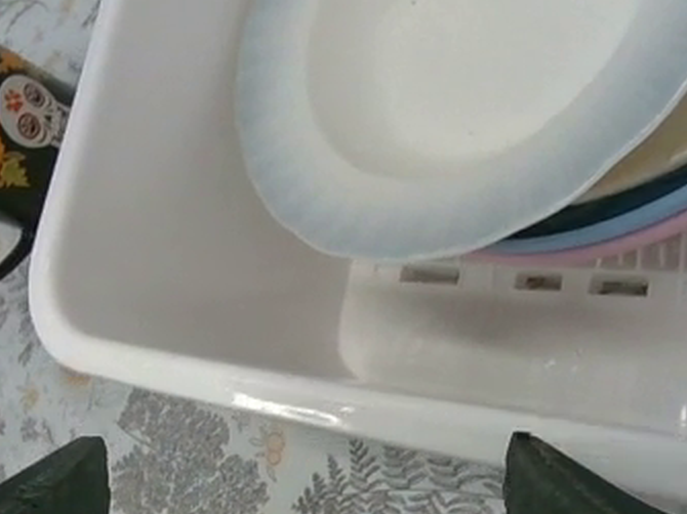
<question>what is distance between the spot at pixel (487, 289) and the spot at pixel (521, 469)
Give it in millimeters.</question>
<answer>Taking depth into account, the spot at pixel (487, 289) and the spot at pixel (521, 469) are 198 mm apart.</answer>
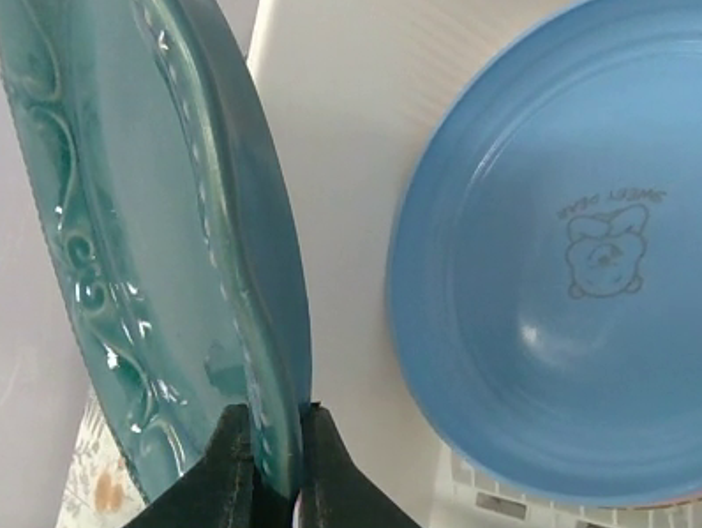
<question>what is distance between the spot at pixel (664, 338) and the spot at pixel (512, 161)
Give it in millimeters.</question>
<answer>Taking depth into account, the spot at pixel (664, 338) and the spot at pixel (512, 161) are 107 mm apart.</answer>
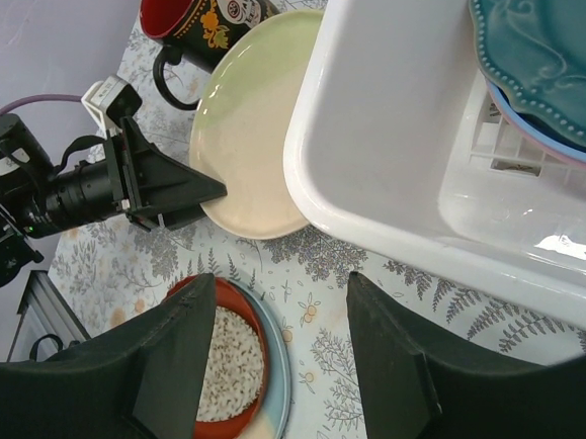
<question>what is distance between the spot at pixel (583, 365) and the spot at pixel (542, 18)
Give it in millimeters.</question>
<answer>Taking depth into account, the spot at pixel (583, 365) and the spot at pixel (542, 18) are 250 mm apart.</answer>
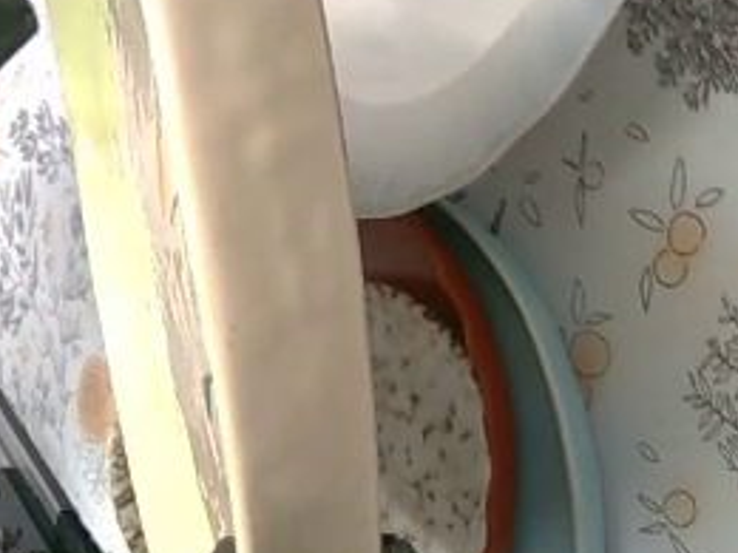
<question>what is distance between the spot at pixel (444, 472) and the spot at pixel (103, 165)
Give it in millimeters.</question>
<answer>Taking depth into account, the spot at pixel (444, 472) and the spot at pixel (103, 165) are 111 mm apart.</answer>
